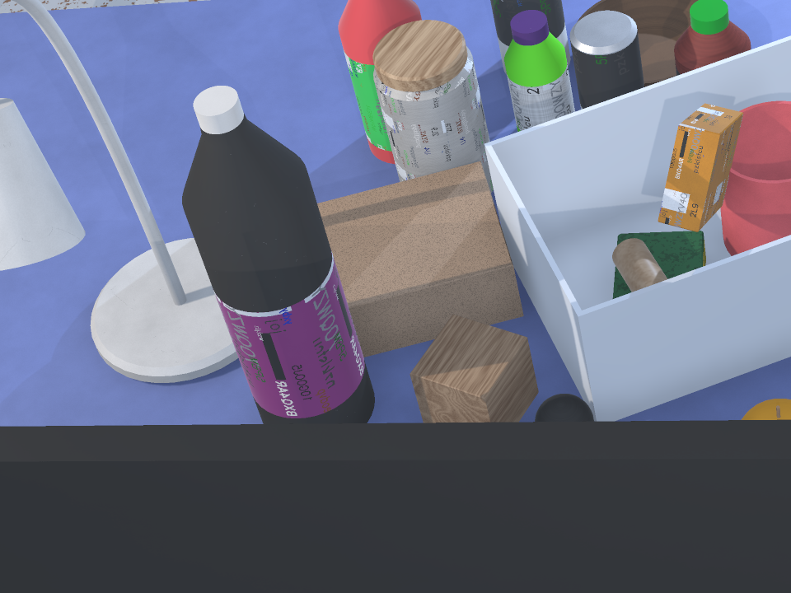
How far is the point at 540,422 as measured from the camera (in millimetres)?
798

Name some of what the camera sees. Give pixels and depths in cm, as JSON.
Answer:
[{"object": "cube", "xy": [475, 375], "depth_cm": 136.9}, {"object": "bottle", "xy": [273, 270], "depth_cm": 129.5}]

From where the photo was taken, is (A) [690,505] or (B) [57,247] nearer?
(A) [690,505]

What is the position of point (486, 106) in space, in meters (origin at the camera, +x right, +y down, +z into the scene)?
(0.079, -0.166, 1.667)

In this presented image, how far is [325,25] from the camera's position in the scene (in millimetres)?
1791

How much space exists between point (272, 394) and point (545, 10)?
447 millimetres

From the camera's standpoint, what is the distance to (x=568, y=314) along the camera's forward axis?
1.345 meters

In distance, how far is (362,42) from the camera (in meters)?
1.546

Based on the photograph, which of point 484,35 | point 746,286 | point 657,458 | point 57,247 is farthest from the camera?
point 484,35

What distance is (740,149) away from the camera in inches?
58.12

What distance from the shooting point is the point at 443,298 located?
4.781ft

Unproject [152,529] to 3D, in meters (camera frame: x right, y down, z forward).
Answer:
(-0.110, 0.105, 0.863)

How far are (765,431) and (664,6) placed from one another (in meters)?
0.973

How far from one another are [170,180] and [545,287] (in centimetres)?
42.3

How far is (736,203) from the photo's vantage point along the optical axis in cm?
143.1

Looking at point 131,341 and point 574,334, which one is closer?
point 574,334

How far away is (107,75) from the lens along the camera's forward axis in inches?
70.89

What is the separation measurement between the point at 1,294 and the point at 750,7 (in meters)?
0.700
